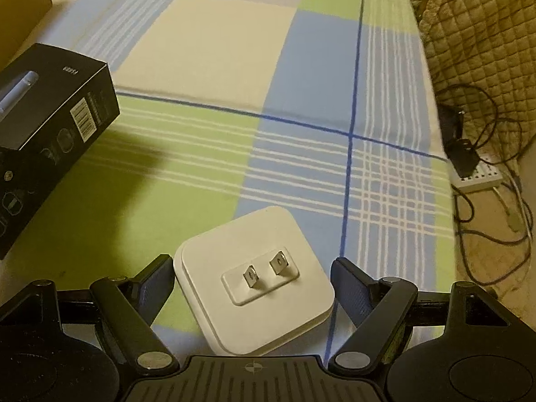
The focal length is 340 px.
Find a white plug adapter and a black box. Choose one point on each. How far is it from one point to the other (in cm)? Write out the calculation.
White plug adapter: pixel (255, 284), depth ≈ 12.0 cm
Black box: pixel (51, 102), depth ≈ 15.8 cm
Offset across the image ≈ 13.7 cm
Depth offset = 15.8 - 12.0 = 3.8 cm
Total distance = √(offset across the image² + depth offset²) = √(13.7² + 3.8²) = 14.2 cm
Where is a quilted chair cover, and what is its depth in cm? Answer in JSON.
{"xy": [514, 16], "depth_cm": 42.1}
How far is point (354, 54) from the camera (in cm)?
31.5
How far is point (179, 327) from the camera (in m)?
0.19
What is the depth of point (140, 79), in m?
0.29
